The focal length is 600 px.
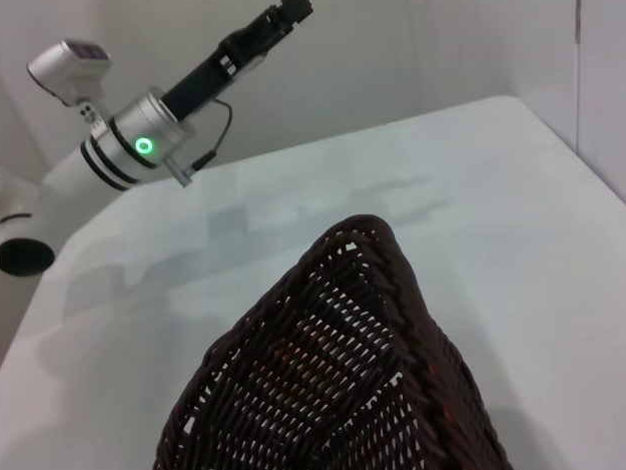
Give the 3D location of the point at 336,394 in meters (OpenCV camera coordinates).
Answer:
(0.016, 0.109, 0.416)

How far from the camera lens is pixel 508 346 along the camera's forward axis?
1.496 ft

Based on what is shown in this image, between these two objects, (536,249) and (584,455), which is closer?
(584,455)

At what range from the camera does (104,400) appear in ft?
1.691

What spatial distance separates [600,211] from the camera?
0.556 metres

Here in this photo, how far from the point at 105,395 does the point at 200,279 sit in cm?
15.1

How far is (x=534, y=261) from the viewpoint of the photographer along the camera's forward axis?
1.722 ft

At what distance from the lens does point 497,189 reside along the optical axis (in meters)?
0.624

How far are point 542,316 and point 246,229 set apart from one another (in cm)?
33.3

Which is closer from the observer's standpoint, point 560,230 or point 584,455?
point 584,455

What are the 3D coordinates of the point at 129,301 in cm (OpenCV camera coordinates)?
(-18.7, 6.7, 62.4)

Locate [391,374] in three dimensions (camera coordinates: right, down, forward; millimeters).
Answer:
(53, 95, 413)

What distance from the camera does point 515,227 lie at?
0.566 meters

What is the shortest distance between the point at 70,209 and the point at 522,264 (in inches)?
15.32

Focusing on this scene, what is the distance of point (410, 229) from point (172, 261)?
26.0 cm

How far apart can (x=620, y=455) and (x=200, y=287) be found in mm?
396

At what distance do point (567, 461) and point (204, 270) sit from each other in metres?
0.390

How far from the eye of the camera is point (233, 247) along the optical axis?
0.658 m

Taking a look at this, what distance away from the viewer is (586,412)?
39.6 centimetres

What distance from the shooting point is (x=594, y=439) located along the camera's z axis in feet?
1.247
